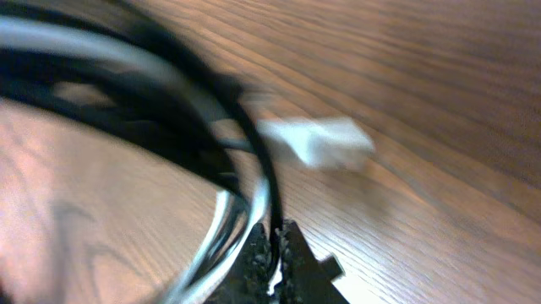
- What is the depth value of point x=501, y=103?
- 150 mm
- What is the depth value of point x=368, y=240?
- 173 mm
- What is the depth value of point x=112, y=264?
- 290 mm
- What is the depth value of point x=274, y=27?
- 232 mm
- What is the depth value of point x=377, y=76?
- 184 mm
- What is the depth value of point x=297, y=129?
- 207 mm
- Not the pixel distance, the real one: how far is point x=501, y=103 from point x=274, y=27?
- 168 mm
